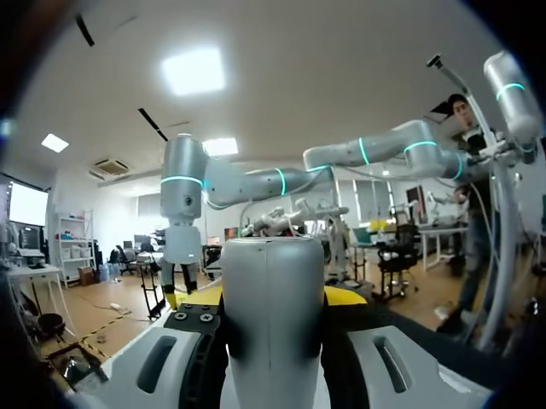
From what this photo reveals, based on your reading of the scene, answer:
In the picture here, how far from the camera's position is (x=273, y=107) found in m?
2.20

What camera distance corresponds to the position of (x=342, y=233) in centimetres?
205.6

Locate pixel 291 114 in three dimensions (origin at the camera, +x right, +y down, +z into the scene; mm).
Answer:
(204, -1422, 2392)

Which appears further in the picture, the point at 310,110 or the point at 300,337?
the point at 310,110

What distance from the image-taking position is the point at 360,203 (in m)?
4.88

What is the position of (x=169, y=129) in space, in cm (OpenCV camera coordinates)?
(-165.4, -124.1, 220.2)

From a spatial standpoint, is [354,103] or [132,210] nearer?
[354,103]

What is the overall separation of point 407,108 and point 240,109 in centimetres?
259.9

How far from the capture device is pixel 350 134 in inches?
117.72

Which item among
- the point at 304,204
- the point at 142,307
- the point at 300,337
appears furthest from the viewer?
the point at 142,307

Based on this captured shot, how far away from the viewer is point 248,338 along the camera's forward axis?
0.07 metres

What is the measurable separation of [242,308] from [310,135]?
3.35 m

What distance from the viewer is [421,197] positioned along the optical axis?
424.9 centimetres

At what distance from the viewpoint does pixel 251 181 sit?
0.51 metres

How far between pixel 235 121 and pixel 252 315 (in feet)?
9.13

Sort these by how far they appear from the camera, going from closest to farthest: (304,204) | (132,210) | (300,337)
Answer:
(300,337), (304,204), (132,210)

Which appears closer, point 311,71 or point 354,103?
point 311,71

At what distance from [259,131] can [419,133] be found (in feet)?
9.04

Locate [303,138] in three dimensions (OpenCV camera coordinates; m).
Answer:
(0.479, -1.347, 3.146)

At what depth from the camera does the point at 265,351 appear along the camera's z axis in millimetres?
66

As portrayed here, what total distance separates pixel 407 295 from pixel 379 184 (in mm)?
3489

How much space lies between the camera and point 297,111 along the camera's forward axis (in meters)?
2.31

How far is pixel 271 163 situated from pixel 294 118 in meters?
1.63
